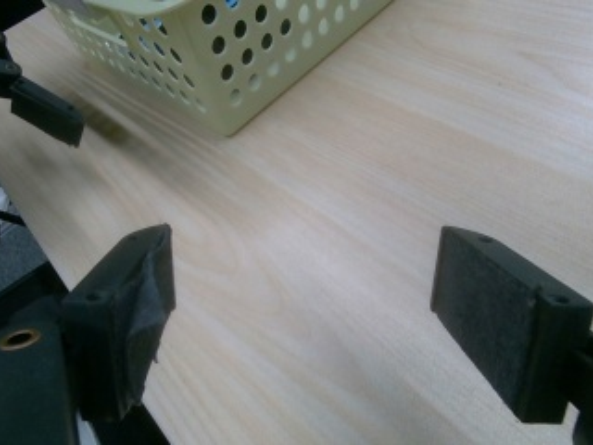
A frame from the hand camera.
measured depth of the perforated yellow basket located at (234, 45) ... 20 cm
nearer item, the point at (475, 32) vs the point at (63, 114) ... the point at (63, 114)
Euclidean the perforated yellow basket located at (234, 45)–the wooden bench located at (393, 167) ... 10 cm
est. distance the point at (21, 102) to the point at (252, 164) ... 13 cm
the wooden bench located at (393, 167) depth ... 20 cm
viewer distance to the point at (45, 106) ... 21 cm
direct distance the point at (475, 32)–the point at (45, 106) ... 25 cm
